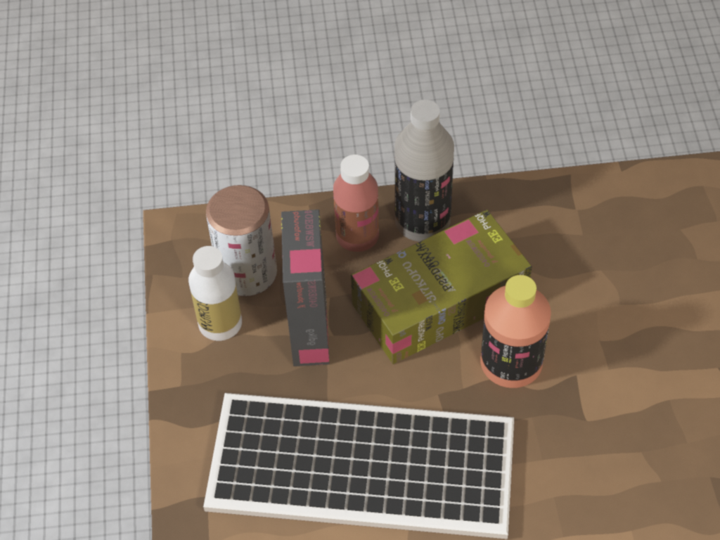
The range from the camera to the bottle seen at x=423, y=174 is 1.5 m.
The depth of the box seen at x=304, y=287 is 1.4 m.
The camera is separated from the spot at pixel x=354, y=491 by 1.4 m.
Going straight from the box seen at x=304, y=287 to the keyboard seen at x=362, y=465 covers 0.2 m.
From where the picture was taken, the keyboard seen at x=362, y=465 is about 1.4 m away.
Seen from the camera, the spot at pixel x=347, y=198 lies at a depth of 1.5 m.
